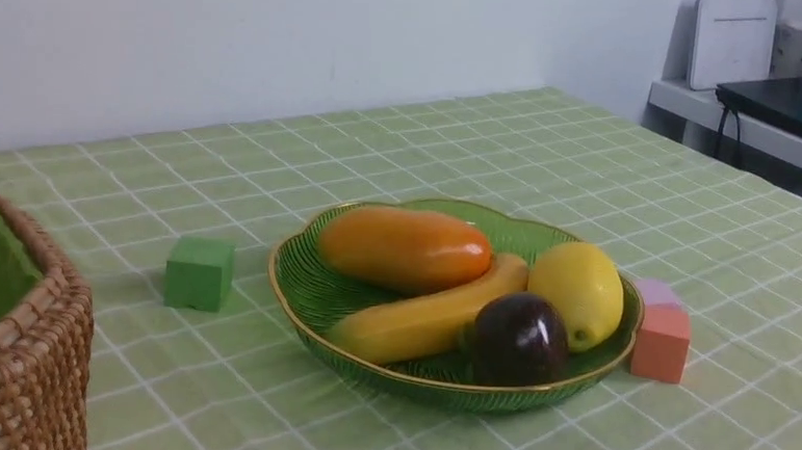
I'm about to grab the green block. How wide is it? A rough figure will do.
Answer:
4 cm
